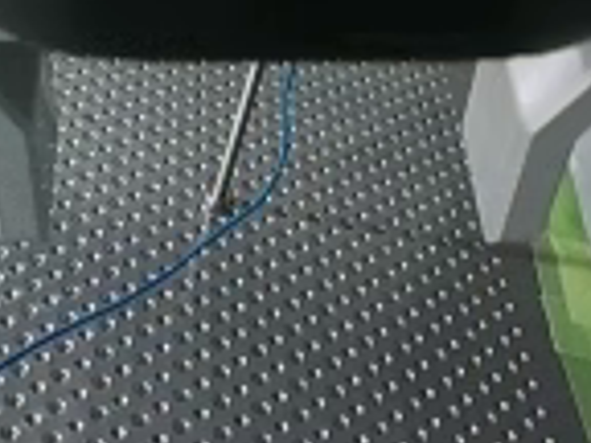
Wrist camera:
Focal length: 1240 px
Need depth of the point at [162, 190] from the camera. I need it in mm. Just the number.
729
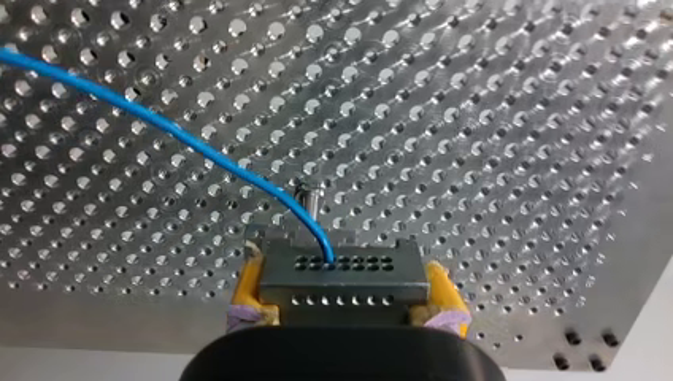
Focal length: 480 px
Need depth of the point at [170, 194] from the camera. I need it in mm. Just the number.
297
